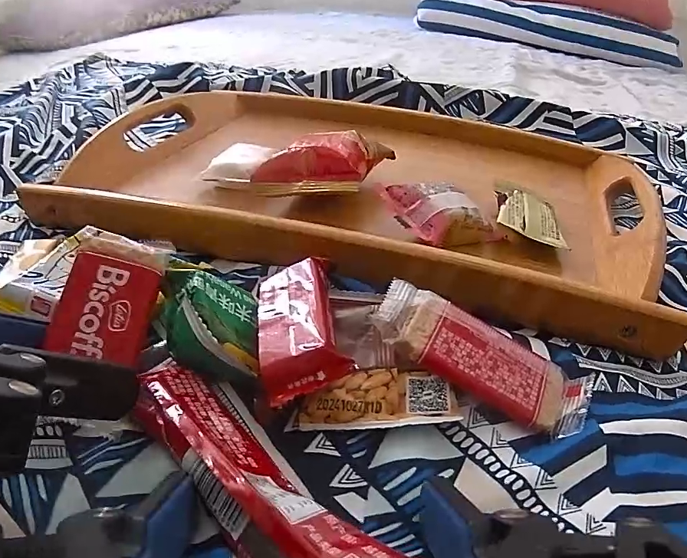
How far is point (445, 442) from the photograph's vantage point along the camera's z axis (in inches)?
7.19

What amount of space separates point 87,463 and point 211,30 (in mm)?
1285

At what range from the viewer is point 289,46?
3.179ft

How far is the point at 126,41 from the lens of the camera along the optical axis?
1.189 metres

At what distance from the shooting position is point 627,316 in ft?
0.749

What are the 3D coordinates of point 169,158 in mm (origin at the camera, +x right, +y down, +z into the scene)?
(-127, -91, 404)

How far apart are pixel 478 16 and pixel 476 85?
24.89 inches

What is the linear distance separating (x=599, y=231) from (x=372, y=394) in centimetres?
20.7

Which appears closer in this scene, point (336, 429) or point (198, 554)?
point (198, 554)

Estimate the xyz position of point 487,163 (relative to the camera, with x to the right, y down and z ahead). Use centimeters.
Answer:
(10.8, -8.8, 41.7)

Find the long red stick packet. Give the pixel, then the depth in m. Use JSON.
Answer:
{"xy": [270, 496], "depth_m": 0.130}

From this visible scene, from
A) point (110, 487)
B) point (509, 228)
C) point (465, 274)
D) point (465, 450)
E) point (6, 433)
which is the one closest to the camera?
point (6, 433)

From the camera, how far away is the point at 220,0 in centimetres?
161.1

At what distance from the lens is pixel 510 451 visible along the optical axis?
179mm

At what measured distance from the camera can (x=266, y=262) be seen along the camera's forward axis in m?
0.279

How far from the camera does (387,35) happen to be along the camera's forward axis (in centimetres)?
113.6

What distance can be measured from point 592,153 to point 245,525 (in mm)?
409

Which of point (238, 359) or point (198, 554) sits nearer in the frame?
point (198, 554)
